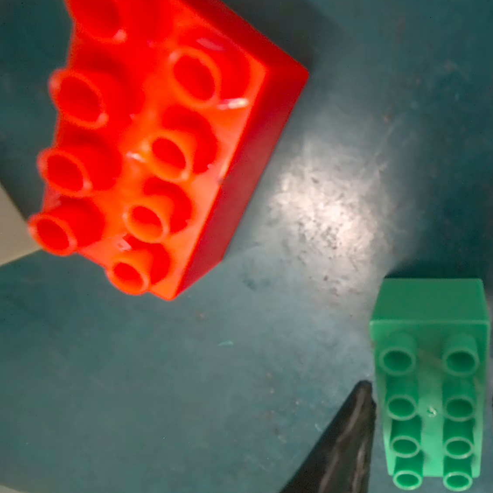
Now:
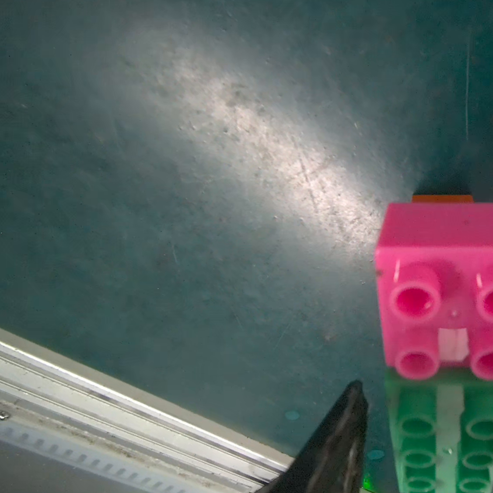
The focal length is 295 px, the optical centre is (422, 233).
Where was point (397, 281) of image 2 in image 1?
moved
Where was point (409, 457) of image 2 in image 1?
moved
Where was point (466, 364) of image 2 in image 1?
moved
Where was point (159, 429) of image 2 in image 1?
out of view
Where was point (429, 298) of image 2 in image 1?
moved
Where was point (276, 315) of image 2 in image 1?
out of view
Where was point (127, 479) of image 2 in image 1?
out of view
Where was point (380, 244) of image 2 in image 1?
moved
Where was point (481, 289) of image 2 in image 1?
moved
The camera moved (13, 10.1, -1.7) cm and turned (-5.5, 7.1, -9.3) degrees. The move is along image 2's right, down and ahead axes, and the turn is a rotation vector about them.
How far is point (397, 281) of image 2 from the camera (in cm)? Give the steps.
Match in image 1: it moved, so can't triangulate
Depth by eye ≈ 5.9 cm
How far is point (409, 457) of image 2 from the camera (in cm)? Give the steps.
Match in image 1: it moved, so can't triangulate
Depth by eye ≈ 8.4 cm
